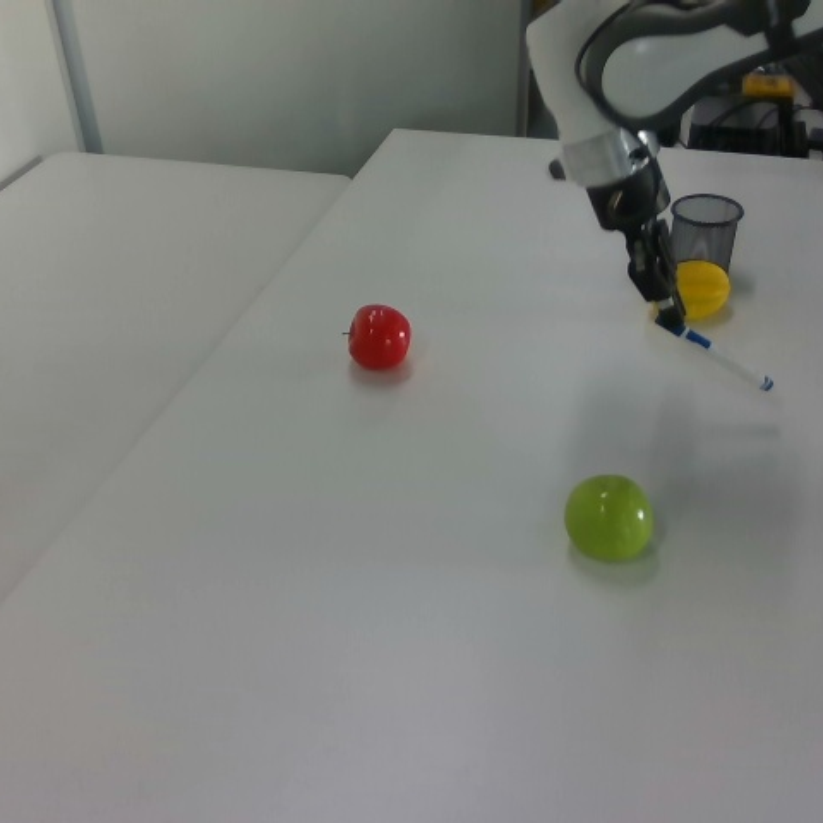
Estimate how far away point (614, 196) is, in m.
1.051
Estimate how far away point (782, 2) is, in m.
0.829
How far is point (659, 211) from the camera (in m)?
1.053
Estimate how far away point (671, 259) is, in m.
1.108
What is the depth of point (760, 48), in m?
0.850
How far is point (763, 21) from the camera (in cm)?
83.9
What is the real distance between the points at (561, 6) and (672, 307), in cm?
33.1
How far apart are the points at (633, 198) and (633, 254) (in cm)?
5.8
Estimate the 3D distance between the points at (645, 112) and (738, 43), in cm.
8.9
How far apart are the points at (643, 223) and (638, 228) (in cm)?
0.7
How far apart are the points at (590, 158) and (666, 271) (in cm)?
14.9
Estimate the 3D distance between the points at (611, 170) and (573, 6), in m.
0.159
